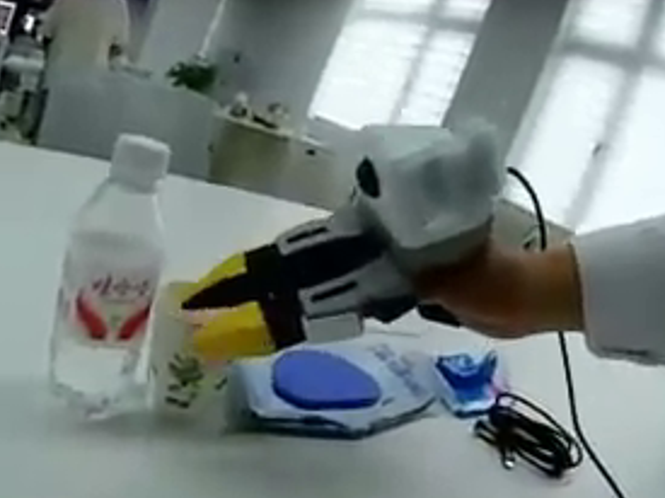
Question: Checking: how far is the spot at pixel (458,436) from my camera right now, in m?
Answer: I'd say 0.451 meters.

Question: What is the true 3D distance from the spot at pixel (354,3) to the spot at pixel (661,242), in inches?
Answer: My estimate is 197.2 inches.

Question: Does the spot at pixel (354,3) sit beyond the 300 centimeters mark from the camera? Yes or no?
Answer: Yes

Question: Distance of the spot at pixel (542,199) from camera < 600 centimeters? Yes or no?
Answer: Yes

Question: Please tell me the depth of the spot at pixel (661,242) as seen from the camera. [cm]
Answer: Maybe 27.1 centimeters.

